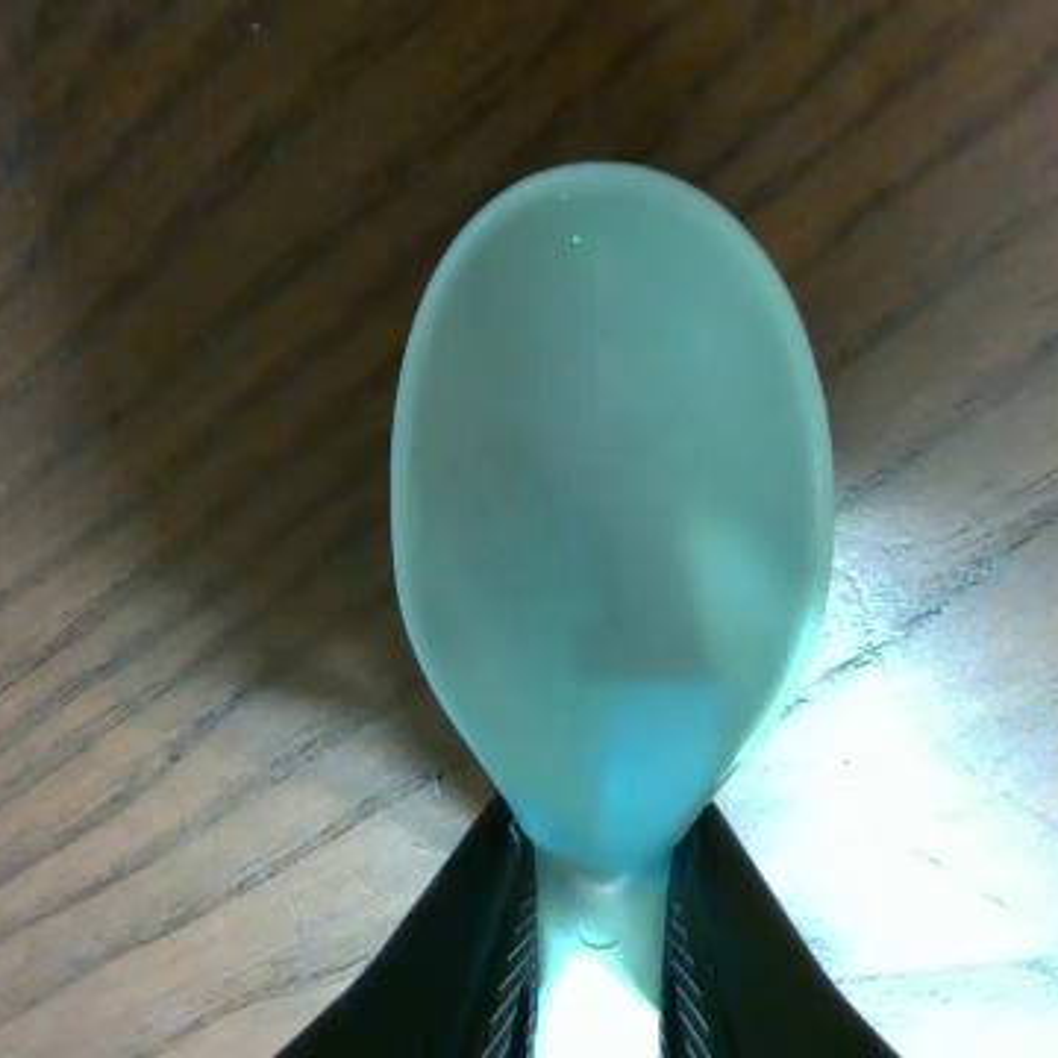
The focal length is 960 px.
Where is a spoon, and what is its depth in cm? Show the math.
Position in the image: (609, 436)
Endpoints: (401, 608), (821, 608)
Size in the image = 821 - 401 = 420 px
Physical size ≈ 3.4 cm
Distance = focal length * physical size / size in the image = 960 * 3.4 / 420 = 7.8 cm
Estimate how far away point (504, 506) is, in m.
0.074
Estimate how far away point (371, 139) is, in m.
0.066
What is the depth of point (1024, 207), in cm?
6.8
